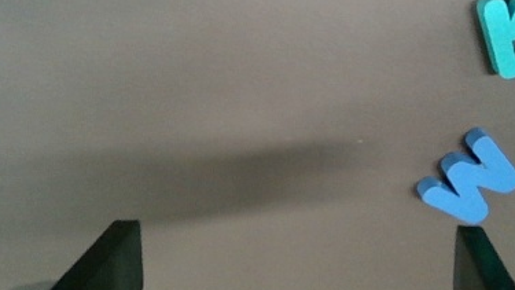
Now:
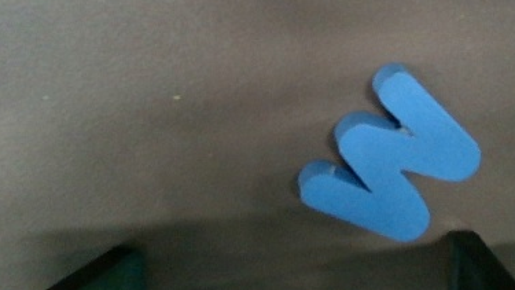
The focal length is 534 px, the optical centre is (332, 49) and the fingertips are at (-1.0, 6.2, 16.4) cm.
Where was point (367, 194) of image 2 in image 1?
[457, 198]
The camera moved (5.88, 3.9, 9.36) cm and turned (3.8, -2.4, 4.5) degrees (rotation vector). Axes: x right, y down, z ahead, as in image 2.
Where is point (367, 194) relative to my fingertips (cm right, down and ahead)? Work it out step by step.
Same point in image 1: (457, 198)
Lens distortion: small
Without the rotation = (457, 198) rotated by (-3.8, 2.4, -4.5) degrees = (497, 227)
Parallax in x = 497 - 367 = 130 px
Pixels from centre = 497 - 332 = 165 px
Depth = (focal length * move right - pixels from centre * move ahead) / parallax = (534 * 5.88 - 165 * 9.36) / 130 = (3139.92 - 1544.4) / 130 = 1595.52 / 130 = 12.3 cm
Right of the camera = (x - centre x) * depth / focal length = (367 - 332) * 12.3 / 534 = 0.8 cm
Down from the camera = (y - centre y) * depth / focal length = (194 - 49) * 12.3 / 534 = 3.3 cm
From the fingertips = (right, down, depth) - fingertips = (0.8, 3.3, 12.3) - (-1.0, 6.2, 16.4) = (1.8, -2.9, -4.1) cm
Would the fingertips close on that exact spot? no
